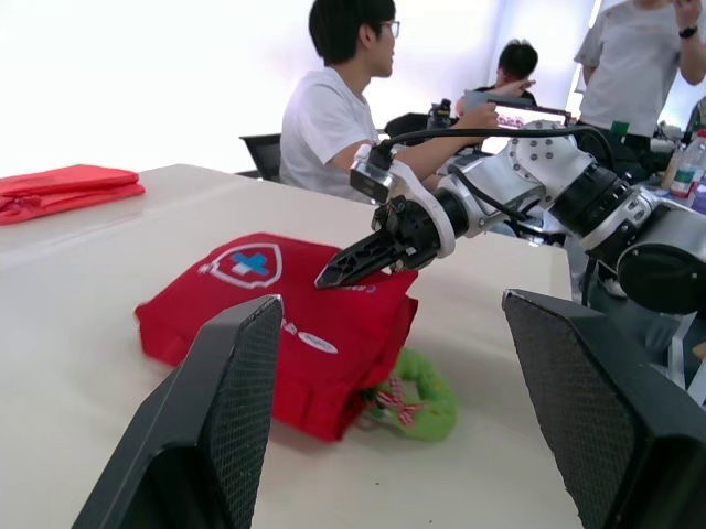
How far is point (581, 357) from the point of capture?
0.070m

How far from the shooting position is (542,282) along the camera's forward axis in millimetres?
541

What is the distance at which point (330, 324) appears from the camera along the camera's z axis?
295 millimetres

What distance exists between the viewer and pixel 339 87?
100.7cm

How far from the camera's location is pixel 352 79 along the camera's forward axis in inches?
41.36

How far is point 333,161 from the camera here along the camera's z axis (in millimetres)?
961

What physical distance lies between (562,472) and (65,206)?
70.6cm

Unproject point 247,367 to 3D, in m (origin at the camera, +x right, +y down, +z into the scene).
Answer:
(-0.019, 0.018, 0.076)

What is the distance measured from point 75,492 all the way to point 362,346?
0.579ft

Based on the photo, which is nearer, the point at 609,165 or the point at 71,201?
the point at 609,165

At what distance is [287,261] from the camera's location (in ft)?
1.104

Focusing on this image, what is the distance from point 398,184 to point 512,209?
92mm

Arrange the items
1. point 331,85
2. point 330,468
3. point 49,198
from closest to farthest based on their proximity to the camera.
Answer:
point 330,468
point 49,198
point 331,85

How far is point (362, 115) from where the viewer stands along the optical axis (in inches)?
41.62

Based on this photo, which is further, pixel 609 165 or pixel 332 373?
pixel 609 165

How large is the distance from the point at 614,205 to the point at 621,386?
317 mm

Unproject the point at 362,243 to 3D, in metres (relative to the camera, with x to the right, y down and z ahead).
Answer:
(0.004, -0.018, 0.329)

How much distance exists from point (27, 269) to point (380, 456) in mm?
410

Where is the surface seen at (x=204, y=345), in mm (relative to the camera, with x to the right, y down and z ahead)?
(-26, 14, 74)

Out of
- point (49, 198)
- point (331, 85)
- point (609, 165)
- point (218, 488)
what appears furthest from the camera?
point (331, 85)

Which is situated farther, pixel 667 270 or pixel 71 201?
pixel 71 201

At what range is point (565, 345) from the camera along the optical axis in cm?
7.6

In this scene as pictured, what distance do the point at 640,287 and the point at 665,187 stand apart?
110.2 centimetres
